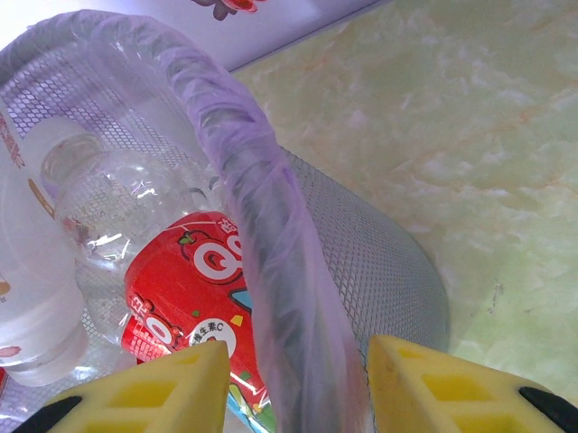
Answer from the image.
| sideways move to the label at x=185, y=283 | left: 4.4 cm |
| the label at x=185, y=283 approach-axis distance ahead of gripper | 4.6 cm |
